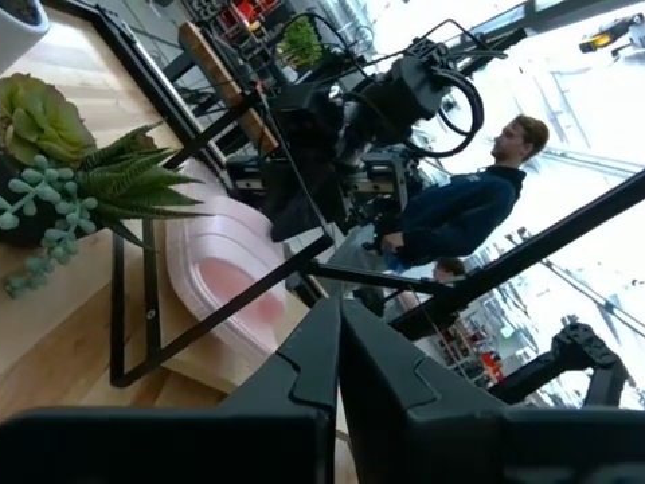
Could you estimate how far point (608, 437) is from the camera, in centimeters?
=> 3.7
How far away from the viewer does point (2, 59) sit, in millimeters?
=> 331
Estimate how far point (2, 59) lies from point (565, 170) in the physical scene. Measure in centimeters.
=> 452.3
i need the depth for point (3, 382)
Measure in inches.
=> 9.1
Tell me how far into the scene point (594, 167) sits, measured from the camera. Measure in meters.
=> 3.876
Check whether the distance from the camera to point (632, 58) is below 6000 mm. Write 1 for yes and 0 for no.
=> 1
